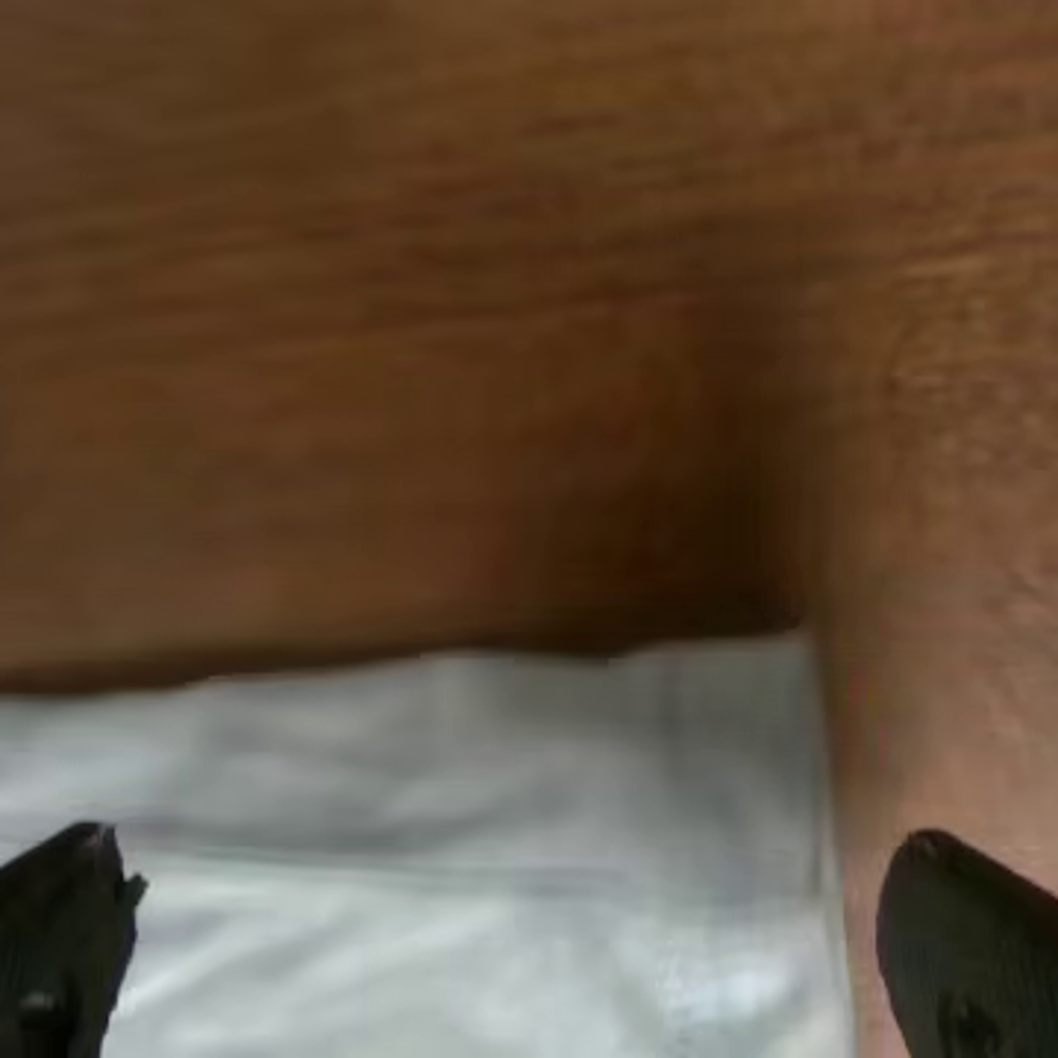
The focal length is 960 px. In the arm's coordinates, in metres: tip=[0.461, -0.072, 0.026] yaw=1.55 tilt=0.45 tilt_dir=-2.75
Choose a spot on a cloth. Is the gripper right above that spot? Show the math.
Cloth: pixel (477, 850)
Spot straight below the gripper: (549, 790)
Error right in the picture ≈ -0.010 m
Error up in the picture ≈ -0.008 m
Picture right, in the arm's axes = (cos(yaw), sin(yaw)) = (cos(1.55), sin(1.55)) = (0.021, 1.000)
Picture up, in the arm's axes = (-sin(yaw), cos(yaw)) = (-1.000, 0.021)
Move = error right × picture right + error up × picture up = -0.010 × (0.021, 1.000) + (-0.008) × (-1.000, 0.021) = (0.008, -0.010) m
Goal = tip + move = (0.461, -0.072) + (0.008, -0.010) = (0.469, -0.082) m
Length of the move = √(0.008² + (-0.010)²) = 0.013 m
Lined up (within 0.02 m)? 0.013 < 0.02, so yes
